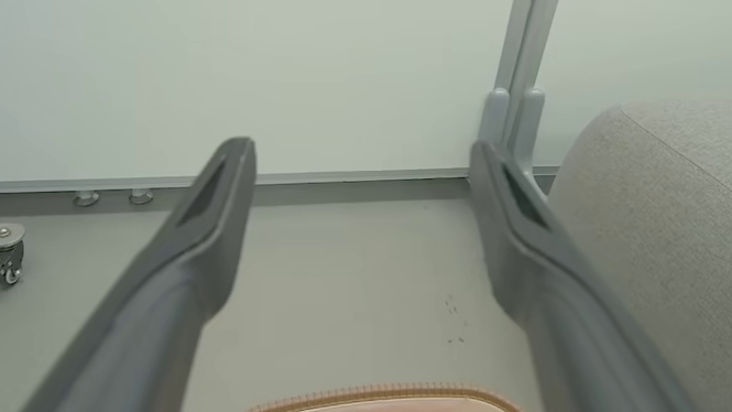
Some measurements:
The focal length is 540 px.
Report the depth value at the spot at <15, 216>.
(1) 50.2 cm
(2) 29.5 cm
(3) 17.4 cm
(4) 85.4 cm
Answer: (4)
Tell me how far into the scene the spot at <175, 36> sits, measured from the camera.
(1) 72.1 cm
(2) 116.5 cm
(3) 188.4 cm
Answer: (1)
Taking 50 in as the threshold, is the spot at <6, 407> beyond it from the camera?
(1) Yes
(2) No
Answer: (2)
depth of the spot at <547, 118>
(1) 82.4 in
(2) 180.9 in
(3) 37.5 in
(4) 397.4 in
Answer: (3)
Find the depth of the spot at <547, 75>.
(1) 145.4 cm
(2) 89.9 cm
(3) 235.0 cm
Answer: (2)
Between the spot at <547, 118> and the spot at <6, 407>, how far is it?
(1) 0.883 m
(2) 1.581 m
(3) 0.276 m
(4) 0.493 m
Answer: (1)
